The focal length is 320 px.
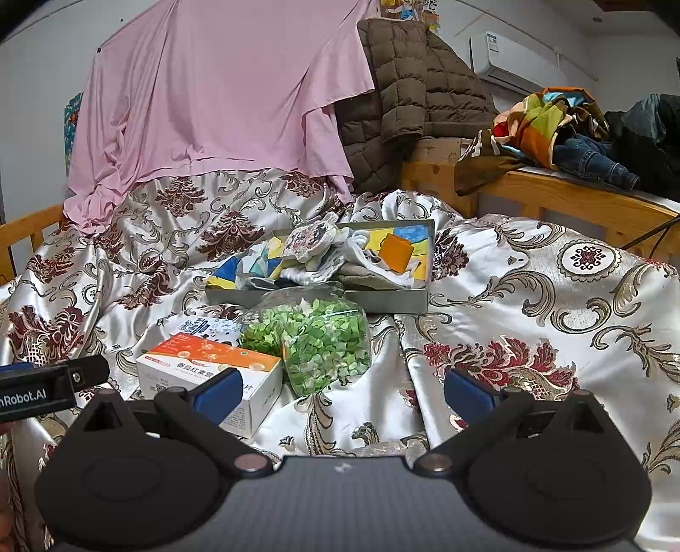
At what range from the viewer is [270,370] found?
283mm

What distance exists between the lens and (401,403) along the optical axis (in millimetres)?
274

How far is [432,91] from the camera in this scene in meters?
0.842

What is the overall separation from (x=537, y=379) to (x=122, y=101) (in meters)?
1.529

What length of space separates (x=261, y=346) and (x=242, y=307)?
0.530 ft

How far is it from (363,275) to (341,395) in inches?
6.72

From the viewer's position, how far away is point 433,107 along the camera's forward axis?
32.87 inches

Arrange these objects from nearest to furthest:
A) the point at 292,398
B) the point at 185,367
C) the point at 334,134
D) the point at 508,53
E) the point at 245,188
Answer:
1. the point at 185,367
2. the point at 292,398
3. the point at 245,188
4. the point at 334,134
5. the point at 508,53

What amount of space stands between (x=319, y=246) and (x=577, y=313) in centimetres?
33.3

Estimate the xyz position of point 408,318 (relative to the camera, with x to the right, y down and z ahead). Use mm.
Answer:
(79, 28, 385)

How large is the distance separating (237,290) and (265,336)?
165mm

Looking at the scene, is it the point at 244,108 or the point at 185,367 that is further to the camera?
the point at 244,108

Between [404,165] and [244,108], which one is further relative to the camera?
[244,108]

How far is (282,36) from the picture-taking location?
0.972m

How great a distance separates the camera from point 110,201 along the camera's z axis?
0.787 m

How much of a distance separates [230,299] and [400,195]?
0.458 meters

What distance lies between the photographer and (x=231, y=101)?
1.011 m

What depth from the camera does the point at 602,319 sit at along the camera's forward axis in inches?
10.28

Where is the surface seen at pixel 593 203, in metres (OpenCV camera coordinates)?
(0.396, -0.147, 0.368)

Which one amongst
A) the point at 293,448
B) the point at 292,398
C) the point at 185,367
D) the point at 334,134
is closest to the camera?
the point at 293,448

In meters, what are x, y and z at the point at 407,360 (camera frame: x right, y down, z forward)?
(0.066, 0.068, 0.318)

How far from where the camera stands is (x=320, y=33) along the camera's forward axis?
1003mm
